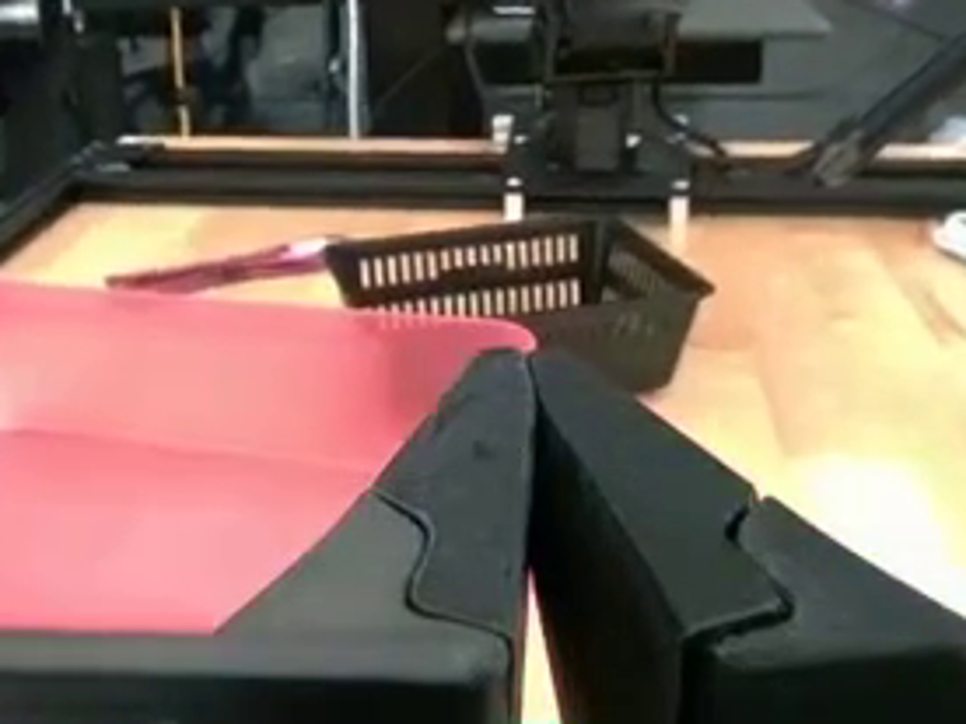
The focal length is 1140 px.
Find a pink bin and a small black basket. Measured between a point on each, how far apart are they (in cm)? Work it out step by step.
Pink bin: at (68, 459), depth ≈ 47.0 cm
Small black basket: at (572, 278), depth ≈ 60.9 cm
Difference across the image ≈ 24.1 cm
Depth difference = 60.9 - 47.0 = 13.9 cm
Distance = sqrt(difference across the image^2 + depth difference^2) = sqrt(24.1^2 + 13.9^2) = 27.8 cm
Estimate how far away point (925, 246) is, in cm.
68.6
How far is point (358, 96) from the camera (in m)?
1.115
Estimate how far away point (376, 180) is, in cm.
79.6
